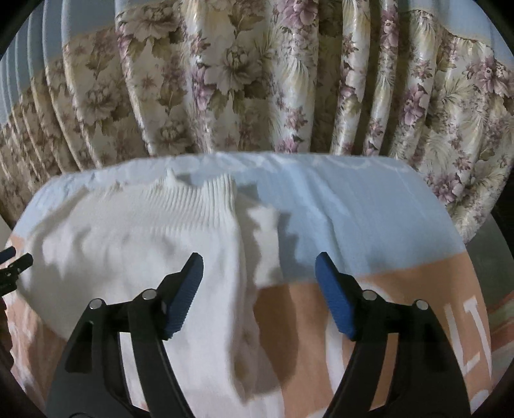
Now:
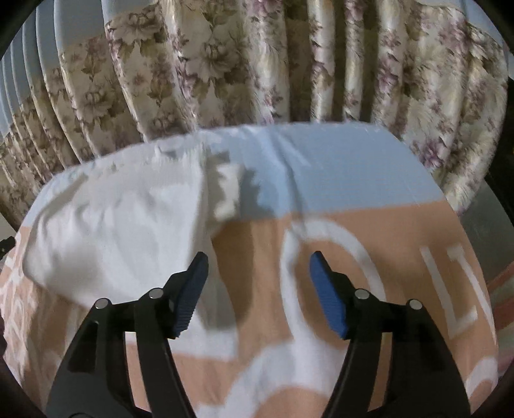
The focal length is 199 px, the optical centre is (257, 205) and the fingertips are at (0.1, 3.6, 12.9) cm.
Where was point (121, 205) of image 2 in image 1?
[130, 243]
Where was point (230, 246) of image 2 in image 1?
[274, 317]
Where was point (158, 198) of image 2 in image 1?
[176, 239]
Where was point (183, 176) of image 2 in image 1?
[204, 213]
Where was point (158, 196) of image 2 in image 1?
[175, 237]
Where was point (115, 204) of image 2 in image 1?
[122, 241]
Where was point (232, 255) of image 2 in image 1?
[277, 329]
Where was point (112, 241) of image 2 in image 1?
[121, 291]
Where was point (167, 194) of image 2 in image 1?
[186, 235]
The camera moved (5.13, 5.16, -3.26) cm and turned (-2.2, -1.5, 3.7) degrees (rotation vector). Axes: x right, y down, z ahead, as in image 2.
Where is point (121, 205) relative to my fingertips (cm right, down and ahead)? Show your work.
Same point in image 1: (130, 243)
Lens distortion: too large to triangulate
Depth ≈ 25.5 cm
Right of the camera ≈ -21.0 cm
Down from the camera ≈ 0.0 cm
Offset = (right, down, depth) − fingertips = (-21.0, 0.0, 25.5) − (0.1, 3.6, 12.9) = (-21.1, -3.6, 12.6) cm
Between the fingers? no
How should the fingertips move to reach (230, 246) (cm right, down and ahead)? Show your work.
Same point in image 1: (274, 317)
Lens distortion: too large to triangulate
Depth ≈ 19.8 cm
Right of the camera = (x − centre x) × depth / focal length = (230 − 257) × 19.8 / 199 = -2.7 cm
Down from the camera = (y − centre y) × depth / focal length = (246 − 205) × 19.8 / 199 = 4.1 cm
Offset = (right, down, depth) − fingertips = (-2.7, 4.1, 19.8) − (0.1, 3.6, 12.9) = (-2.8, 0.5, 6.9) cm
Between the fingers? no
